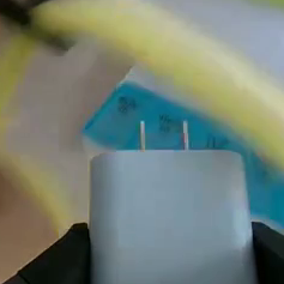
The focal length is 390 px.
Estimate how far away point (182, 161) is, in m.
0.09
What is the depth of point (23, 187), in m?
0.24
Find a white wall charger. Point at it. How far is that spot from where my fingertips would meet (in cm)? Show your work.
Where the fingertips would meet: at (172, 243), depth: about 10.9 cm
White wall charger: at (169, 254), depth: about 8.3 cm
Forward = object depth - fingertip depth = 8.3 - 10.9 = -2.6 cm
Right of the fingertips: about -0.3 cm
Down from the fingertips: about -0.2 cm
Distance = sqrt(forward^2 + right^2 + down^2) = sqrt((-2.6)^2 + (-0.3)^2 + (-0.2)^2) = 2.6 cm
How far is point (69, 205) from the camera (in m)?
0.23
